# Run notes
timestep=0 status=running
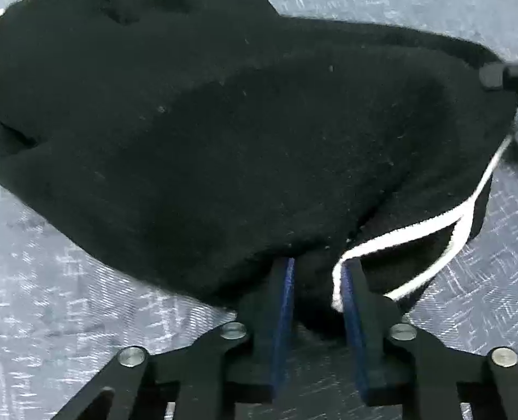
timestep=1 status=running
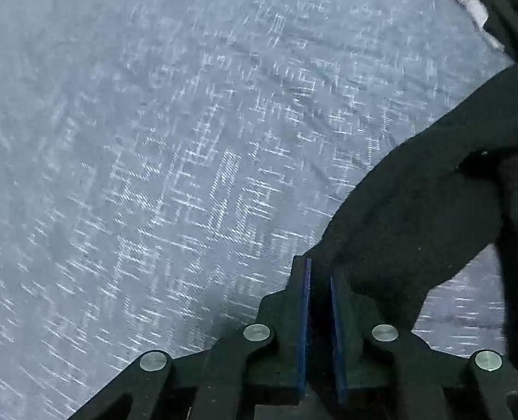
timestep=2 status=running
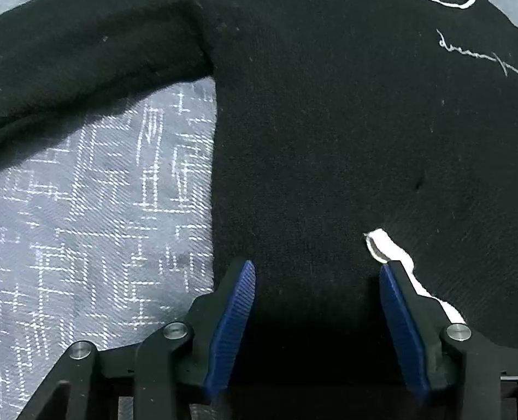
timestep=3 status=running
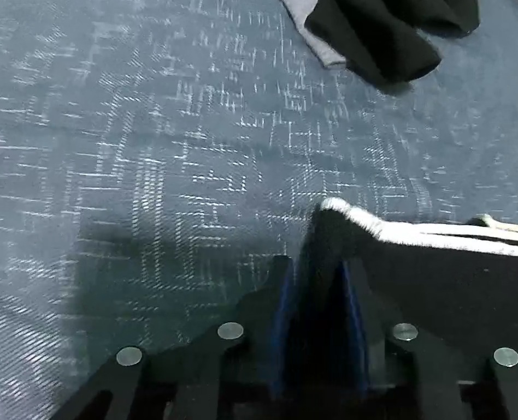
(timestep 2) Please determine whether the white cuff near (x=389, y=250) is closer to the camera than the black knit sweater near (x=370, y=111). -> Yep
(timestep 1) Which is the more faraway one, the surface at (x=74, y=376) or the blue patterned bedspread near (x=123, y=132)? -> The blue patterned bedspread near (x=123, y=132)
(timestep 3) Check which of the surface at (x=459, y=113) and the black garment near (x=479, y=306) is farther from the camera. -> The surface at (x=459, y=113)
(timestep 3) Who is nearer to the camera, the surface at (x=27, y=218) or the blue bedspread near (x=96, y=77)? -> The surface at (x=27, y=218)
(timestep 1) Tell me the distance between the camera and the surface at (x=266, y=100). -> 9 inches
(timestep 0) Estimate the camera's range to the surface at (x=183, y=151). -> 5 inches
